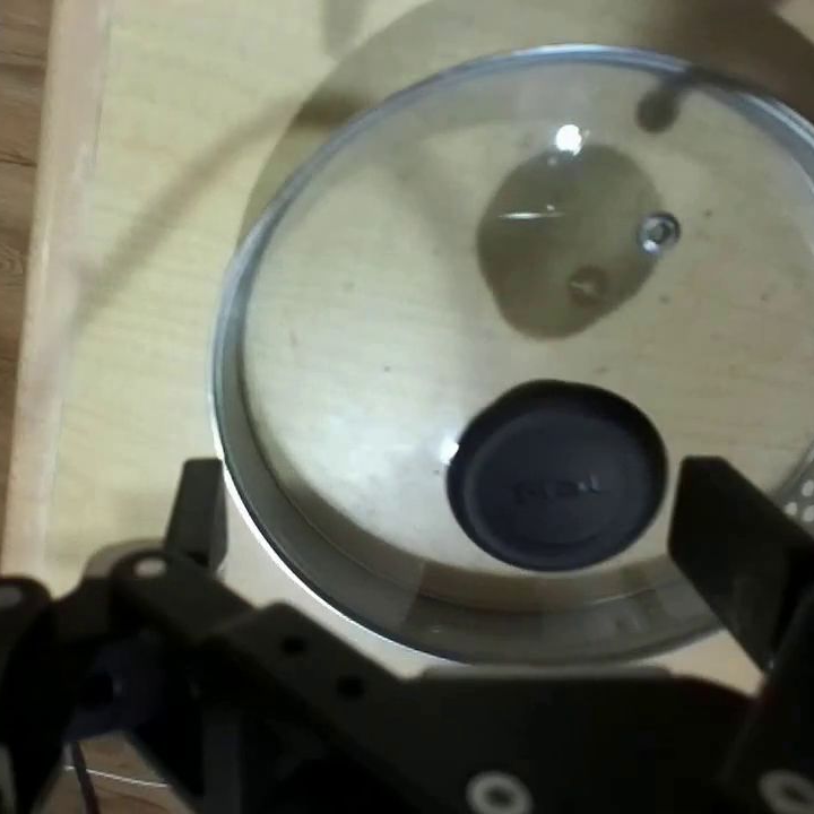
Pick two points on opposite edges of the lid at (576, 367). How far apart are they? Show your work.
Actual size ≈ 19.9 cm
Opposite edges: (254, 229), (804, 465)
Size in pixels = sqrt((804 - 254)^2 + (465 - 229)^2) = 598 px
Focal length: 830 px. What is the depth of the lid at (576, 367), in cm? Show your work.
Distance from the camera = focal length * actual size / size in pixels = 830 * 19.9 / 598 = 27.6 cm
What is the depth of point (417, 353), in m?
0.283
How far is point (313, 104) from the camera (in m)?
0.256
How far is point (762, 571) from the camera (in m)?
0.131
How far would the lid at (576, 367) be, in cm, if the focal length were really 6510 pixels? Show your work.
Distance from the camera = focal length * actual size / size in pixels = 6510 * 19.9 / 598 = 216.6 cm
